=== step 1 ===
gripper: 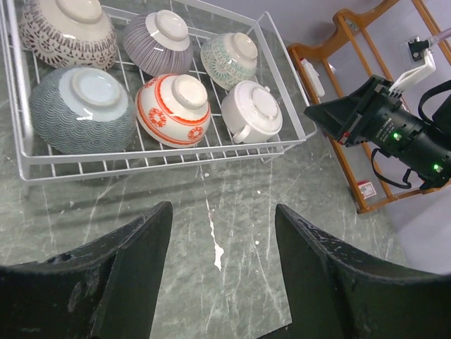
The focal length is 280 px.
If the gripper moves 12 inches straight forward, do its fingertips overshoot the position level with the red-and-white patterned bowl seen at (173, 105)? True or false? True
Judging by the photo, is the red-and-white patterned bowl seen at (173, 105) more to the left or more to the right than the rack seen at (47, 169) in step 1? Right
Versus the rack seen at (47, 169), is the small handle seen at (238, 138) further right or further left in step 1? Right
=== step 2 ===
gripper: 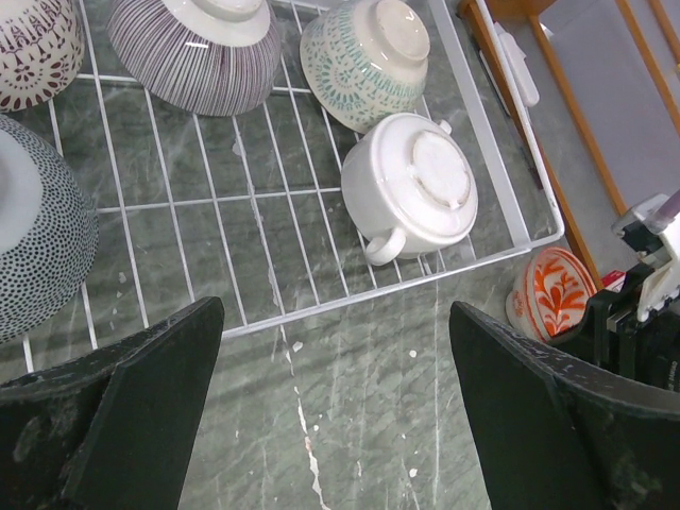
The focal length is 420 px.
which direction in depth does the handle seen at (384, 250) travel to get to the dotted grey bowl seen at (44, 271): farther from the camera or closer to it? Closer
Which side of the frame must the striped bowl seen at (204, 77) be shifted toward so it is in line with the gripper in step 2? Right
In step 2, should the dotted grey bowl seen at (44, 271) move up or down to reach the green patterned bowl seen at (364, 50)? Up
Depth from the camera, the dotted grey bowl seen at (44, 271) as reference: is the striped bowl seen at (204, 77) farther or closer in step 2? Farther
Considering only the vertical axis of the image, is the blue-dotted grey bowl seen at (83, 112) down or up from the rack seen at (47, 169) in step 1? Up
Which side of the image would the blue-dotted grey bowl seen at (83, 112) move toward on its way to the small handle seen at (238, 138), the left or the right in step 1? Right
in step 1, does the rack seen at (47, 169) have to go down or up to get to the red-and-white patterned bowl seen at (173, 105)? Up
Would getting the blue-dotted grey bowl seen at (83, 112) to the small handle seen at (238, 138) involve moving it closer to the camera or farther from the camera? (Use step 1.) Farther
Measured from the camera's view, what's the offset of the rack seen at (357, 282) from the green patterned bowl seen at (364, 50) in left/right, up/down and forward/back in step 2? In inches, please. Left by 0.1 inches, down by 6.8 inches, forward by 2.2 inches
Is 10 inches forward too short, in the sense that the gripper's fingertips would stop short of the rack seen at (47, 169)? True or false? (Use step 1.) False
